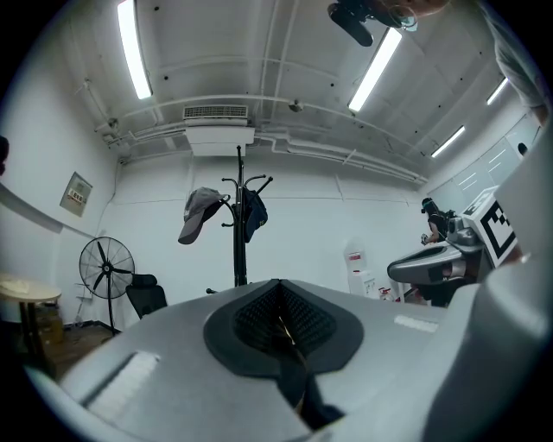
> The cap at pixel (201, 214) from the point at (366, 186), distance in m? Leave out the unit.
3.16
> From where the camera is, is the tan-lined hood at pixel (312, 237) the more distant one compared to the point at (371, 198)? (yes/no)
Tan-lined hood not visible.
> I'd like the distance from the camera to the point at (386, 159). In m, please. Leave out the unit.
2.43
